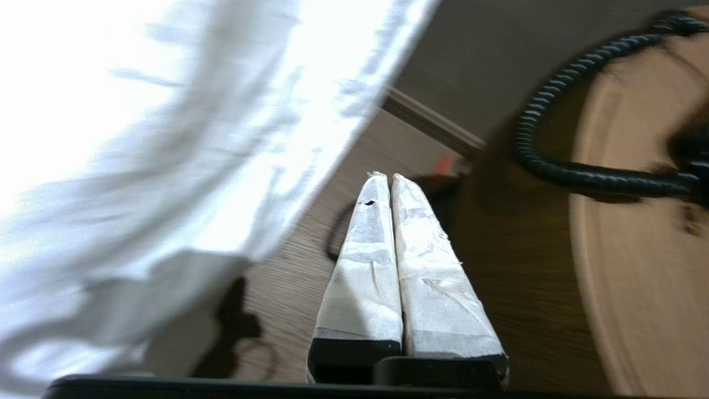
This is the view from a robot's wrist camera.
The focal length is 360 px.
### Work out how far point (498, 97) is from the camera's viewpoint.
It's roughly 71.3 cm from the lens.

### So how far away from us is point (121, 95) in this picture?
Approximately 9.9 cm.

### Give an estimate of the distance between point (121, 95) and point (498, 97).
~72.6 cm

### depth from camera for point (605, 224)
It's 22.6 cm away.

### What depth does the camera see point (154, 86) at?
Estimated at 10.5 cm.

